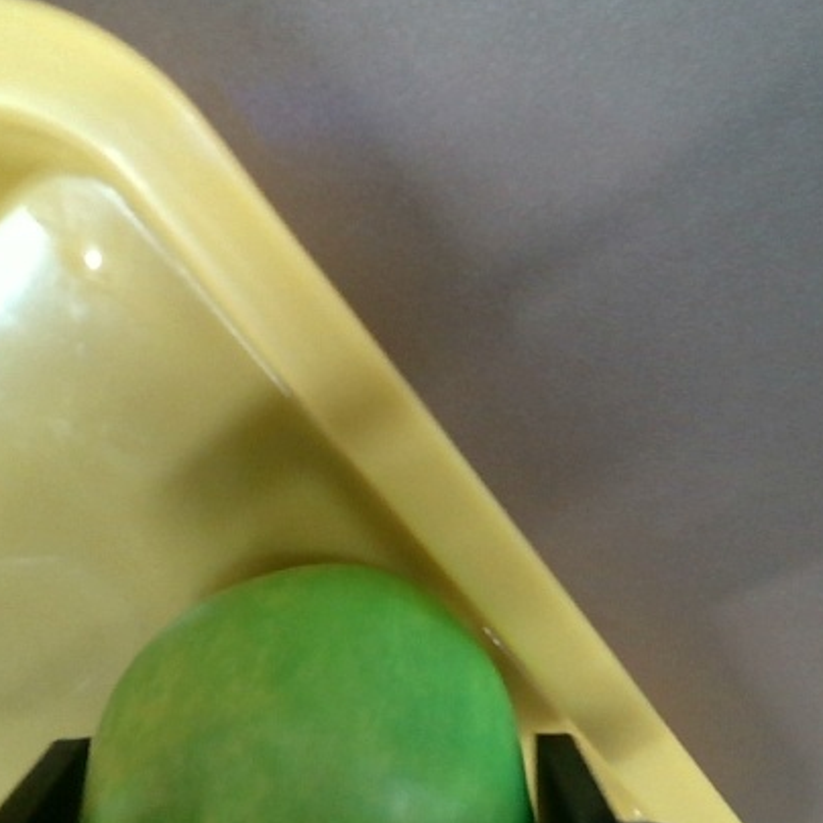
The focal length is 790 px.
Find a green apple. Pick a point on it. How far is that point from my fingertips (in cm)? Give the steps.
Where the fingertips would meet: at (315, 754), depth: about 16.4 cm
Green apple: at (306, 771), depth: about 11.0 cm
Forward = object depth - fingertip depth = 11.0 - 16.4 = -5.4 cm
Right of the fingertips: about 0.2 cm
Down from the fingertips: about -1.7 cm
Total distance = sqrt(forward^2 + right^2 + down^2) = sqrt((-5.4)^2 + 0.2^2 + (-1.7)^2) = 5.7 cm
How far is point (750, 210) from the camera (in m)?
0.14
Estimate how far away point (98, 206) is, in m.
0.13
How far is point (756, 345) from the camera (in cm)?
14.7
